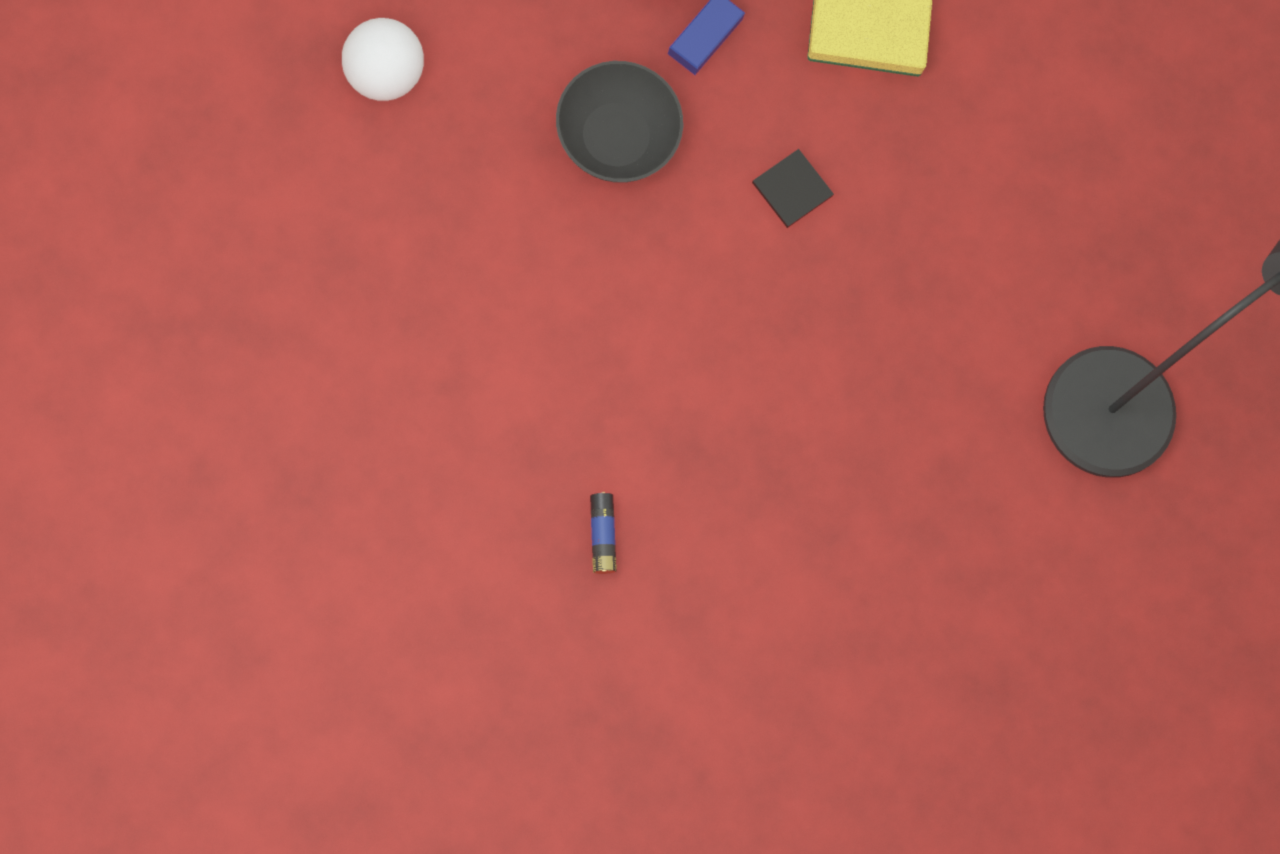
### Tell me the distance between the ball at column 382, row 59 and the sponge at column 871, row 34. Use meters.
0.46 m

### I want to know how far the sponge at column 871, row 34 is from the camera. Use meters.
2.35 m

### How far is the block at column 705, row 34 away from the spot at pixel column 566, row 229, in meters?
0.23 m

### What's the 3D distance the spot at pixel column 914, row 0 to the bowl at column 619, row 121, in meters?
0.30 m

### How far into the scene is the bowl at column 619, row 121, counting from the camera, in meters?
2.33 m

### Estimate depth: the spot at pixel column 675, row 9. Use meters.
2.37 m

### The ball at column 382, row 59 is how far from the camera, in meters?
2.25 m

